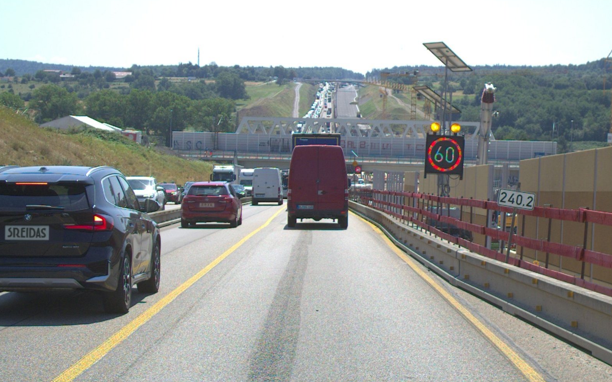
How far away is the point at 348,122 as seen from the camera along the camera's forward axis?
230 feet

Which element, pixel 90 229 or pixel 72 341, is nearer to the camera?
pixel 72 341

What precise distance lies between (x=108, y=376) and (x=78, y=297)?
389 centimetres

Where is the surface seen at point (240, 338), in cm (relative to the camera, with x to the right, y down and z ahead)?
(-62, 139, 1259)

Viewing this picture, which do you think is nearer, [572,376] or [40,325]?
[572,376]

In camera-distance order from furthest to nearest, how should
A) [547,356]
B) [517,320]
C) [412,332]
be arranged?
[517,320]
[412,332]
[547,356]

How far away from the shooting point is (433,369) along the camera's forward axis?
10.6 m

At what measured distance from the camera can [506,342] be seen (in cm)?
1243

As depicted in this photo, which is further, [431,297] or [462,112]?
[462,112]

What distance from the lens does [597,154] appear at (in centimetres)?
3985

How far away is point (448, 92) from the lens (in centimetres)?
4770

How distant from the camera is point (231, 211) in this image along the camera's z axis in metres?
41.1

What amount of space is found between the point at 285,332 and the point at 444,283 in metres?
6.92

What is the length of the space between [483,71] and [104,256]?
3557cm

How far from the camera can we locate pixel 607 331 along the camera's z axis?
11.5m

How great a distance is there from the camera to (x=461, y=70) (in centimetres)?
4778

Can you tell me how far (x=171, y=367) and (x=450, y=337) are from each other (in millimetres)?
3286

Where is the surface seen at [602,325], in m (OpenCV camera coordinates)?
(2.64, 1.19, 11.71)

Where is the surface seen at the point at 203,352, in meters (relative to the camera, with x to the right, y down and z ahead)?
(-0.89, 1.40, 11.58)

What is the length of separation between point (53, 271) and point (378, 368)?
3635 millimetres

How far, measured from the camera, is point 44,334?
502 inches

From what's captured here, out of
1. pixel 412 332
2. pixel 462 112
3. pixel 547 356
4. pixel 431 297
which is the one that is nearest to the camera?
pixel 547 356

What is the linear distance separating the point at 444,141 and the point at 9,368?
122ft
